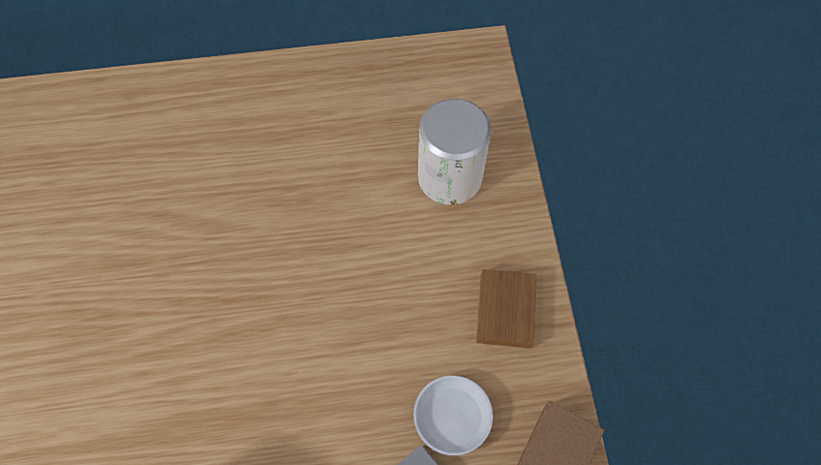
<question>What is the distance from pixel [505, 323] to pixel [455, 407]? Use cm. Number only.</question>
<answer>10.1</answer>
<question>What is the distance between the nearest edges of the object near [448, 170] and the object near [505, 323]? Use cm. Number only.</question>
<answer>8.7</answer>
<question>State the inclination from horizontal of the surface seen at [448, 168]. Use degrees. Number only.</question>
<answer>90</answer>
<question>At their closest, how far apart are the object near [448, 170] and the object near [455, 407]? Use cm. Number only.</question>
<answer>19.9</answer>
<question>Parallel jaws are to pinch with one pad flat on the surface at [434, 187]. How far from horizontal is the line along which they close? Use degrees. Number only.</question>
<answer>0</answer>
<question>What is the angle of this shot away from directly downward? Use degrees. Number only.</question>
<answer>25</answer>
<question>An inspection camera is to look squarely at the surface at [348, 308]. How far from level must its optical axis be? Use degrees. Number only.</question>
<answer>90</answer>
